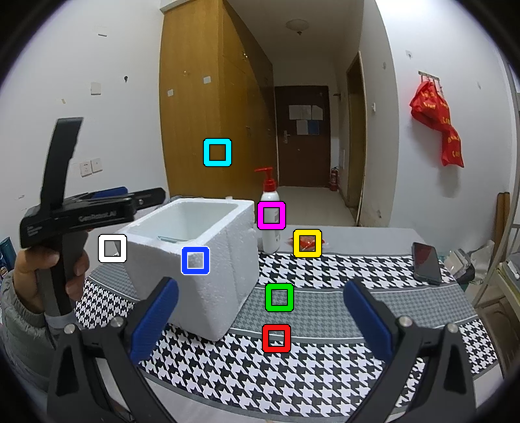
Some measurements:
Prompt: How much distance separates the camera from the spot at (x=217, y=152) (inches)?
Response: 57

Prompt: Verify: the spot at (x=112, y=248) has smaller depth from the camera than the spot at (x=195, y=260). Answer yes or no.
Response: no

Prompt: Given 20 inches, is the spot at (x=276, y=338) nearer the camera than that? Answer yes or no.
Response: yes

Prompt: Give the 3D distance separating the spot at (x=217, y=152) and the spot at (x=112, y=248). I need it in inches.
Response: 42

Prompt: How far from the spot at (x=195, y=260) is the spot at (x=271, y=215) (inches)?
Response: 10

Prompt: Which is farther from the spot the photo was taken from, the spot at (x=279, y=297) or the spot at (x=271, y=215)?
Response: spot at (x=271, y=215)

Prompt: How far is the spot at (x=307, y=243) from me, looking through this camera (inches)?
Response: 19

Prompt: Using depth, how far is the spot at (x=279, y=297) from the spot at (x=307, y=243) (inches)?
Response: 7

